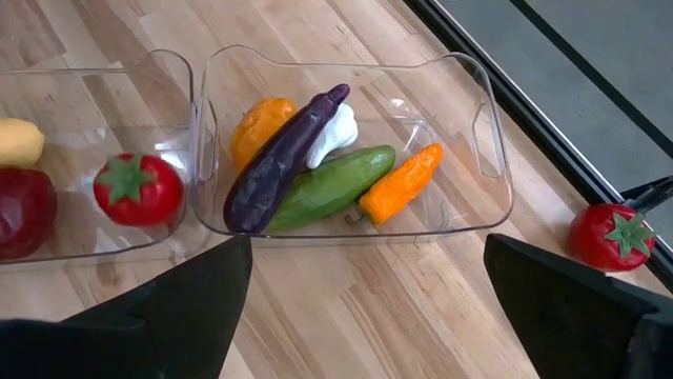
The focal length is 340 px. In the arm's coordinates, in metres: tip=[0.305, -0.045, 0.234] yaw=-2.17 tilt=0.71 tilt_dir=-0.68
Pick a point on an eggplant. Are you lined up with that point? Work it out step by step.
Eggplant: pixel (279, 163)
Going straight down, the gripper lands at: (335, 294)
Gap right in the image ≈ -0.054 m
Gap up in the image ≈ 0.102 m
Image right, in the arm's axes = (cos(yaw), sin(yaw)) = (cos(-2.17), sin(-2.17)) = (-0.564, -0.826)
Image up, in the arm's axes = (-sin(yaw), cos(yaw)) = (0.826, -0.564)
Move = gap right × image right + gap up × image up = -0.054 × (-0.564, -0.826) + 0.102 × (0.826, -0.564) = (0.115, -0.013) m
New position = tip + move = (0.305, -0.045) + (0.115, -0.013) = (0.420, -0.058) m
Distance to move = √(0.115² + (-0.013)²) = 0.116 m
Lined up (within 0.02 m)? 0.116 ≥ 0.02, so no
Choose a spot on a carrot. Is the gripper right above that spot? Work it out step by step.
Carrot: pixel (405, 184)
Going straight down, the gripper lands at: (335, 294)
Gap right in the image ≈ 0.067 m
Gap up in the image ≈ 0.105 m
Image right, in the arm's axes = (cos(yaw), sin(yaw)) = (cos(-2.17), sin(-2.17)) = (-0.564, -0.826)
Image up, in the arm's axes = (-sin(yaw), cos(yaw)) = (0.826, -0.564)
Move = gap right × image right + gap up × image up = 0.067 × (-0.564, -0.826) + 0.105 × (0.826, -0.564) = (0.049, -0.115) m
New position = tip + move = (0.305, -0.045) + (0.049, -0.115) = (0.354, -0.160) m
Distance to move = √(0.049² + (-0.115)²) = 0.125 m
Lined up (within 0.02 m)? 0.125 ≥ 0.02, so no
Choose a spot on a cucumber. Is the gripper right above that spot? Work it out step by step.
Cucumber: pixel (337, 184)
Going straight down, the gripper lands at: (335, 294)
Gap right in the image ≈ -0.002 m
Gap up in the image ≈ 0.100 m
Image right, in the arm's axes = (cos(yaw), sin(yaw)) = (cos(-2.17), sin(-2.17)) = (-0.564, -0.826)
Image up, in the arm's axes = (-sin(yaw), cos(yaw)) = (0.826, -0.564)
Move = gap right × image right + gap up × image up = -0.002 × (-0.564, -0.826) + 0.100 × (0.826, -0.564) = (0.084, -0.055) m
New position = tip + move = (0.305, -0.045) + (0.084, -0.055) = (0.389, -0.100) m
Distance to move = √(0.084² + (-0.055)²) = 0.100 m
Lined up (within 0.02 m)? 0.100 ≥ 0.02, so no
